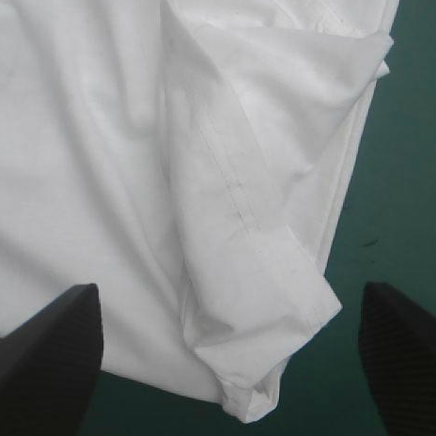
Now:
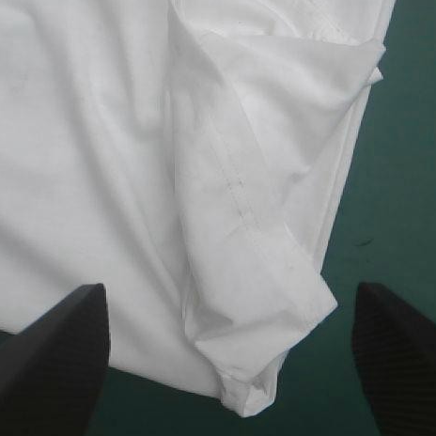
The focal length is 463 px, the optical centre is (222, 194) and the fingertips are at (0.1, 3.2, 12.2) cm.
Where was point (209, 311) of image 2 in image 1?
[208, 318]
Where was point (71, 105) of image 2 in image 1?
[60, 102]
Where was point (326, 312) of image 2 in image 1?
[330, 315]
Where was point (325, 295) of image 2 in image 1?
[329, 298]
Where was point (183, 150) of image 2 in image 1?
[179, 151]
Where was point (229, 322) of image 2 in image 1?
[230, 329]
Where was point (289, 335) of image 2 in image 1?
[292, 340]
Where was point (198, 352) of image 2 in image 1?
[198, 359]
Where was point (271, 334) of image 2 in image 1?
[273, 339]
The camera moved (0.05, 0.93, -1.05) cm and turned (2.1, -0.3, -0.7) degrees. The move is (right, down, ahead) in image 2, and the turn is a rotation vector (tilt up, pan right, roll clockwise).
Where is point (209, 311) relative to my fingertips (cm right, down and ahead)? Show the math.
Match in image 1: (208, 318)
Lens distortion: small
Corrected for the turn = (208, 318) rotated by (-2.1, 0.3, 0.7) degrees = (209, 336)
Shift in y = 336 - 311 = 25 px
Pixels from centre = 336 - 194 = 142 px
Depth = (focal length * move down - pixels from centre * move ahead) / shift = (463 * 0.93 - 142 * (-1.05)) / 25 = (430.59 - (-149.1)) / 25 = 579.69 / 25 = 23.2 cm
Right of the camera = (x - centre x) * depth / focal length = (209 - 222) * 23.2 / 463 = -0.7 cm
Down from the camera = (y - centre y) * depth / focal length = (311 - 194) * 23.2 / 463 = 5.9 cm
Offset = (right, down, depth) - fingertips = (-0.7, 5.9, 23.2) - (0.1, 3.2, 12.2) = (-0.8, 2.7, 11.0) cm
Would closing now pinch that exact spot? no
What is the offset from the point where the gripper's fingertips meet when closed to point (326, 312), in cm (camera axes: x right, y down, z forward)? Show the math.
Match in image 1: (330, 315)
Lens distortion: small
Corrected for the turn = (330, 315) rotated by (-2.1, 0.3, 0.7) degrees = (332, 335)
Shift in y = 335 - 312 = 23 px
Pixels from centre = 335 - 194 = 141 px
Depth = (focal length * move down - pixels from centre * move ahead) / shift = (463 * 0.93 - 141 * (-1.05)) / 23 = (430.59 - (-148.05)) / 23 = 578.64 / 23 = 25.2 cm
Right of the camera = (x - centre x) * depth / focal length = (326 - 222) * 25.2 / 463 = 5.7 cm
Down from the camera = (y - centre y) * depth / focal length = (312 - 194) * 25.2 / 463 = 6.4 cm
Offset = (right, down, depth) - fingertips = (5.7, 6.4, 25.2) - (0.1, 3.2, 12.2) = (5.6, 3.2, 13.0) cm
Would closing now pinch that exact spot? no
